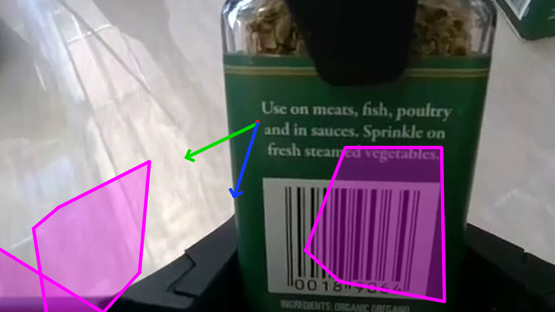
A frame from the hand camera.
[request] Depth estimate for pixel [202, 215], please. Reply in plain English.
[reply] The estimated depth of pixel [202, 215] from the camera is 23.4 cm.
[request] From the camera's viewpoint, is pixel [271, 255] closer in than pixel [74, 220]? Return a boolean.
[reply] true
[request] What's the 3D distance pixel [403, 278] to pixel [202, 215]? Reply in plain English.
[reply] Pixel [403, 278] and pixel [202, 215] are 18.3 cm apart.
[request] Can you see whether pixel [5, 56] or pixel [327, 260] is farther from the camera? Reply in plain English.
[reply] Comparing pixel [327, 260] and pixel [5, 56], the more distant object is pixel [5, 56].
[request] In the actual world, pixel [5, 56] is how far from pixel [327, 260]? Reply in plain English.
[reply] The distance separating pixel [5, 56] and pixel [327, 260] is roughly 37.1 cm.
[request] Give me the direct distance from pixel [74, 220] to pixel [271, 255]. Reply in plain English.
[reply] Pixel [271, 255] lies at a distance from pixel [74, 220] of about 21.7 cm.
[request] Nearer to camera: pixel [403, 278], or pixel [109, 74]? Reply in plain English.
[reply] Of pixel [403, 278] and pixel [109, 74], nearest the camera position is pixel [403, 278].
